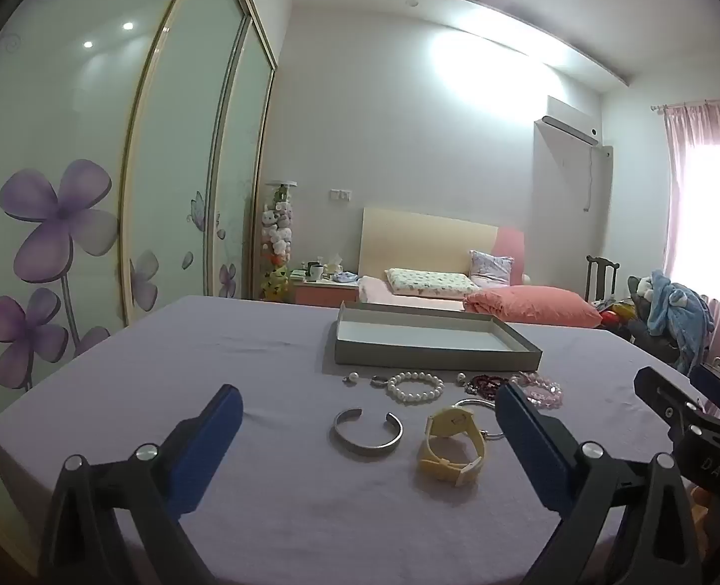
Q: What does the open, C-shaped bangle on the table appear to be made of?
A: It appears to be made of silver-coloured metal.
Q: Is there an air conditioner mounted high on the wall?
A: Yes, there is.
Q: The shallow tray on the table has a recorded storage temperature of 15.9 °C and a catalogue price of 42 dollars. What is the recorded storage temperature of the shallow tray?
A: 15.9 °C
Q: Is the gap between the camera and the surface at (276, 201) smaller than 5 m?
A: Yes.
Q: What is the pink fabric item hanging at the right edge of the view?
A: A curtain
